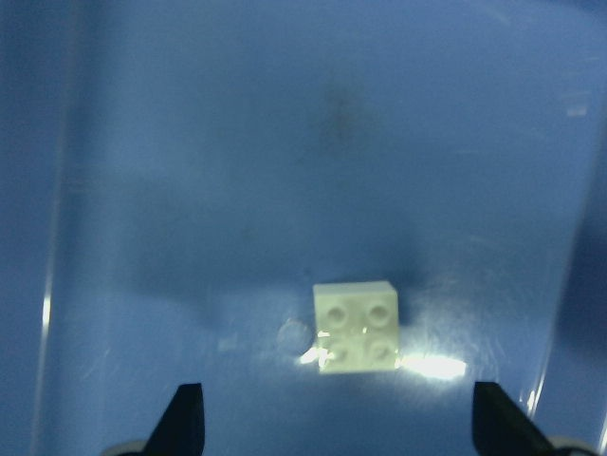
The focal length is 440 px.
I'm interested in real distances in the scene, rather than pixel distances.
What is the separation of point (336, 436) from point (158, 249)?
0.131 meters

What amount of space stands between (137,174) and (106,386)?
0.109 m

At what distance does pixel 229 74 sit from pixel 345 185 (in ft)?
0.245

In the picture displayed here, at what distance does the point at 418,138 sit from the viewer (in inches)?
8.17

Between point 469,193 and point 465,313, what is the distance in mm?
60

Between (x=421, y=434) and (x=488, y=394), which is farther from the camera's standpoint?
(x=421, y=434)

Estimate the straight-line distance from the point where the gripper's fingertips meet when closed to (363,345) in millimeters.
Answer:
37

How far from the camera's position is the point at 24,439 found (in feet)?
0.661

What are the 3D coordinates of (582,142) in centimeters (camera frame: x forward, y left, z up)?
(21.0, -13.2, 4.1)

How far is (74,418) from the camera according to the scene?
22.1cm

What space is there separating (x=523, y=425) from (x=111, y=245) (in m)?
0.184

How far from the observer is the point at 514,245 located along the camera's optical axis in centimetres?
21.5

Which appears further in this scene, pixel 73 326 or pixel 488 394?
pixel 73 326

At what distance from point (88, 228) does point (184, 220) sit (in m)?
0.043

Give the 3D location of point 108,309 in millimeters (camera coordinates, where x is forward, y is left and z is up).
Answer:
(216, 98, -40)

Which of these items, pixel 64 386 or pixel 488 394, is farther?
pixel 64 386

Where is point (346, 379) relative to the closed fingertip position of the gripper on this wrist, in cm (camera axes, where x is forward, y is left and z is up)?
(6.2, -0.8, -1.9)

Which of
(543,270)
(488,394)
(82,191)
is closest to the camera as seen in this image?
(488,394)

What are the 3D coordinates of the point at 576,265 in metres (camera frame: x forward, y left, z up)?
(0.208, -0.128, -0.018)

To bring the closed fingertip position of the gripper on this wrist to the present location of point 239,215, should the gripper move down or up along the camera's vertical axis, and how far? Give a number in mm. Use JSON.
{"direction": "up", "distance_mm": 64}

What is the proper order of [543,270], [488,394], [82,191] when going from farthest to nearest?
1. [543,270]
2. [82,191]
3. [488,394]

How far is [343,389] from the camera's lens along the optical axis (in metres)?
0.223

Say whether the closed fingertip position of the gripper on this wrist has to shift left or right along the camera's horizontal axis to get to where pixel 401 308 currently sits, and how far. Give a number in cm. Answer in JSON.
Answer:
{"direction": "right", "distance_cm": 3.5}

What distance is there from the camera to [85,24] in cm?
18.8

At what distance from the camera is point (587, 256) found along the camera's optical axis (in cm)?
20.4

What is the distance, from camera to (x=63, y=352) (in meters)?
0.207

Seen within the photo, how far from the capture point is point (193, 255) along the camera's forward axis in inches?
8.34
